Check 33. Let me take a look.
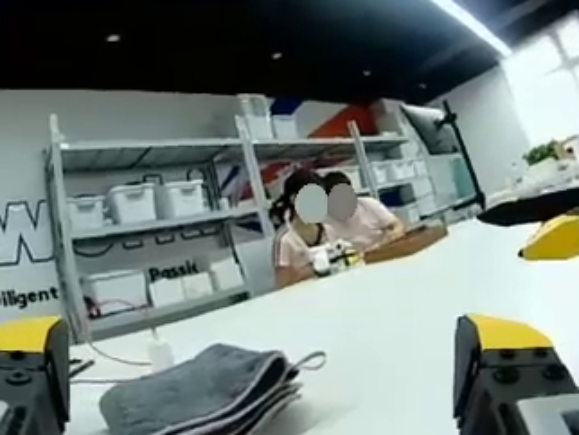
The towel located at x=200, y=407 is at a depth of 0.31 m.
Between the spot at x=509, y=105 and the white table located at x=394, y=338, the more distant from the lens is the spot at x=509, y=105.
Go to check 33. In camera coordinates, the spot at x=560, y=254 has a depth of 0.18 m.
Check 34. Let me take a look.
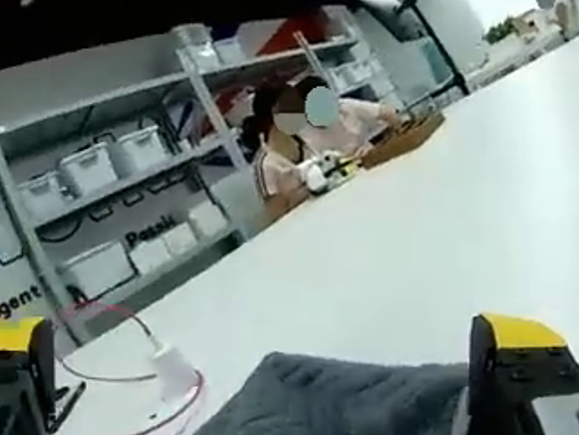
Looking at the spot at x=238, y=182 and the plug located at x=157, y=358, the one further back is the spot at x=238, y=182.
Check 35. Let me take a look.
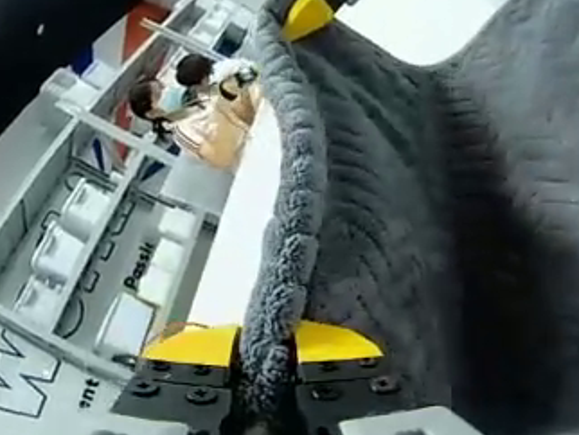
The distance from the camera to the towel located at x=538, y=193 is 0.20 m.
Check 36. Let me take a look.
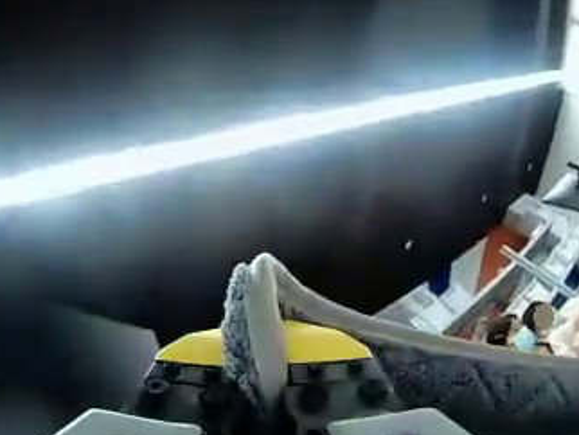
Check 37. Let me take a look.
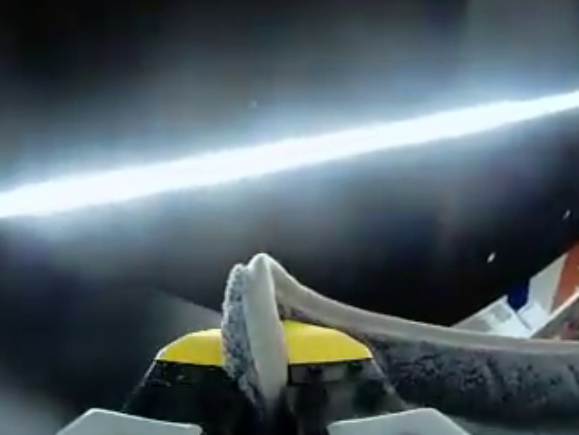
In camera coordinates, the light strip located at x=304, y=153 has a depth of 1.86 m.
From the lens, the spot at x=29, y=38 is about 1.17 m away.
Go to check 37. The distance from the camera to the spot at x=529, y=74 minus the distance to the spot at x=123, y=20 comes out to 0.99 m.
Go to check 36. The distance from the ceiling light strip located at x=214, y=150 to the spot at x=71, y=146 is 0.70 m.
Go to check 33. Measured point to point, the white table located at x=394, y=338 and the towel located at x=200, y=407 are 0.32 m apart.
